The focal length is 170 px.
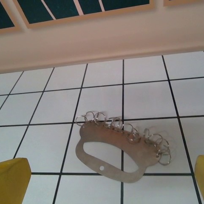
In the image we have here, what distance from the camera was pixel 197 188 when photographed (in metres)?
0.216

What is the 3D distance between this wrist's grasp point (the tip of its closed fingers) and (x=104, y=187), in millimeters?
175

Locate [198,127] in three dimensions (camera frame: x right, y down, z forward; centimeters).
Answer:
(16.2, 4.2, 27.4)

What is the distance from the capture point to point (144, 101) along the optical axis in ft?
1.100

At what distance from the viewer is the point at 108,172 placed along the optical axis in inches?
10.09

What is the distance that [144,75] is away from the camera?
0.387m

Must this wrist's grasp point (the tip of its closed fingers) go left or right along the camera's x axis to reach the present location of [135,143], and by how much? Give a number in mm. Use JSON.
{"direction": "right", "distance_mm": 51}

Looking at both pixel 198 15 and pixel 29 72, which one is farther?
pixel 29 72

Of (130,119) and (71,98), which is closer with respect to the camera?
(130,119)

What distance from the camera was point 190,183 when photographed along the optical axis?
22.2 centimetres

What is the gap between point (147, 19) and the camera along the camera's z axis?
0.408m

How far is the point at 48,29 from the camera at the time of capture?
453 millimetres

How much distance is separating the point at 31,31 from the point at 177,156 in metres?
0.463

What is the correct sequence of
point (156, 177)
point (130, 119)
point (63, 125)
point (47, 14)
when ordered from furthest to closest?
point (47, 14) > point (63, 125) > point (130, 119) > point (156, 177)

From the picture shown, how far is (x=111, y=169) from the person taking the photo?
10.17 inches

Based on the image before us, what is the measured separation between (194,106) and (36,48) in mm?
447

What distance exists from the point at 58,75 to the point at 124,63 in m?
0.178

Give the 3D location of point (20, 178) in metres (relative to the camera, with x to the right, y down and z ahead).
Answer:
(-0.041, 0.038, 0.084)

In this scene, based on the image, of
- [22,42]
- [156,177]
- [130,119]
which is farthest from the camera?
[22,42]

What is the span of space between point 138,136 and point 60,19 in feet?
1.143

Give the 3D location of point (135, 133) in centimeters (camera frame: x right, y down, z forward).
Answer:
(5.8, 5.4, 29.0)

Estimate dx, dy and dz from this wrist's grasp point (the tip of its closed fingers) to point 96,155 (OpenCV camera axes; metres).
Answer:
(-0.014, 0.054, 0.187)

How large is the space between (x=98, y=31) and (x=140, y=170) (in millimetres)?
354

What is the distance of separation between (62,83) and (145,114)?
22.5cm

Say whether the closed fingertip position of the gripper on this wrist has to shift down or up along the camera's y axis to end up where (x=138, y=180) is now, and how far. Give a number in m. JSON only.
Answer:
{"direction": "down", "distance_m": 0.079}

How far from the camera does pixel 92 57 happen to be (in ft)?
1.643

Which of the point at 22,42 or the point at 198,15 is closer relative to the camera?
the point at 198,15
